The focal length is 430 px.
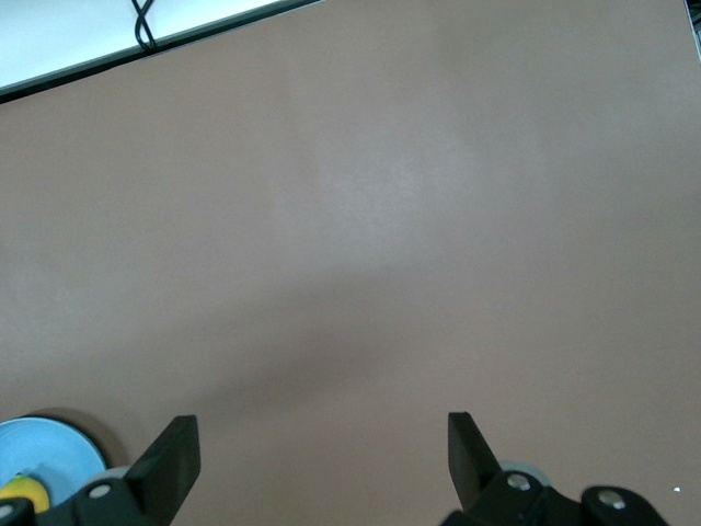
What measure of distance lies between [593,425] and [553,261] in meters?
0.24

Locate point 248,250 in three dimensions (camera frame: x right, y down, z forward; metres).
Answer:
(-0.141, -0.019, 0.567)

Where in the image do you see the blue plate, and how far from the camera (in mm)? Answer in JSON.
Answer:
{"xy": [60, 447], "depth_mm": 564}

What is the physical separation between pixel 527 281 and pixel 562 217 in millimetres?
98

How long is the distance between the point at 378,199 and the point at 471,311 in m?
0.20

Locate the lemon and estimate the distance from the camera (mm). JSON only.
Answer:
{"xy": [22, 489], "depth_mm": 538}

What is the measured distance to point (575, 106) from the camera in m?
0.56

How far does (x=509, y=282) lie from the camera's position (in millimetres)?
576

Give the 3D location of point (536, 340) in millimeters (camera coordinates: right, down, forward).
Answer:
(252, 104, 581)

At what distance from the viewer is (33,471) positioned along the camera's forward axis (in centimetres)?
56.6

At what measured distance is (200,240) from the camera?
0.57 meters

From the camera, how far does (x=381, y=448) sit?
1.919 ft

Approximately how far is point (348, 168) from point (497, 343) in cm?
31.3

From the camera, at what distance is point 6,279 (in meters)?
0.56

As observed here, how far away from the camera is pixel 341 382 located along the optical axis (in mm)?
579

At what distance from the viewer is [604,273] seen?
0.58 m
